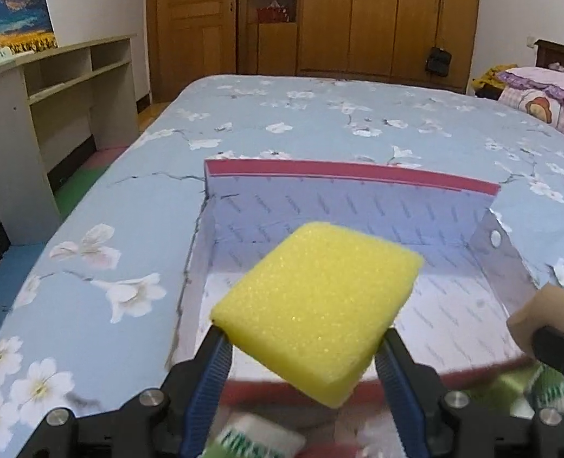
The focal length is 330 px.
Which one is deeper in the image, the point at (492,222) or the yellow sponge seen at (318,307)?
point at (492,222)

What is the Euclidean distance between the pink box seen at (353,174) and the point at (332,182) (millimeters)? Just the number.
19

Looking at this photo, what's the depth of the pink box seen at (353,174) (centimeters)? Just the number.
27.3

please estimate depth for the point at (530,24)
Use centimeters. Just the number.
159.8

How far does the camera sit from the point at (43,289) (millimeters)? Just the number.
276

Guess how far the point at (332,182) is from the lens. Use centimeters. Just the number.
28.0

